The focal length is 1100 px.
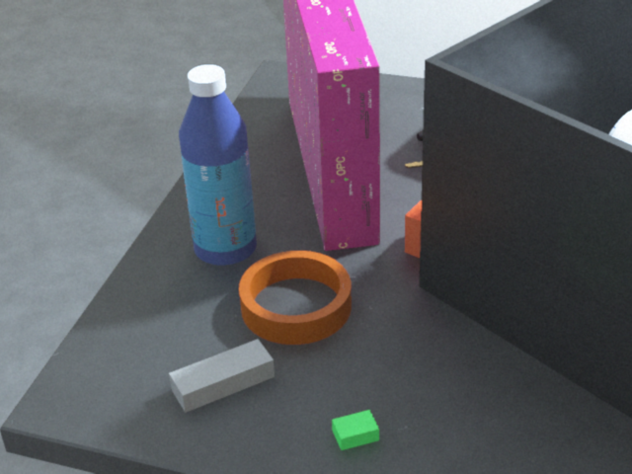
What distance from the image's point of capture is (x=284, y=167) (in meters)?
1.11

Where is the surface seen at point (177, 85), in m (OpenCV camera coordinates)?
(-0.353, -0.386, 2.784)

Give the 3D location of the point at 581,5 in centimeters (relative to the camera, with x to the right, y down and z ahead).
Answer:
(22.0, -19.3, 91.9)

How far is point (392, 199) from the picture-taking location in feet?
3.46

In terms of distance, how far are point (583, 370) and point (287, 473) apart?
0.24 m

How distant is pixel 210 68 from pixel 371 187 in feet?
0.57

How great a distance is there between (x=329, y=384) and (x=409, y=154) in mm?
334

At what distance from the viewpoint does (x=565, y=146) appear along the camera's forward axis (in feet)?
2.46

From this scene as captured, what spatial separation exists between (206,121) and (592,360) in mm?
359

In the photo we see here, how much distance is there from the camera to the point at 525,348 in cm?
87.9

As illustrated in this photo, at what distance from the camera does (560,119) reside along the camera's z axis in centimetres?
74.4

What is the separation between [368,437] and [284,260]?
0.20 meters

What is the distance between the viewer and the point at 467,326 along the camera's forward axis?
0.91 metres

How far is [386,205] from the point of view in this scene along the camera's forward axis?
1.05m

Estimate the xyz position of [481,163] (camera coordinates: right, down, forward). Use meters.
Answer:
(0.123, -0.055, 0.821)

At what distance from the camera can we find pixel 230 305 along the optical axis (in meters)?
0.94

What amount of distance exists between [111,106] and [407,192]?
1780 mm

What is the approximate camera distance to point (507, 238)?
0.84m
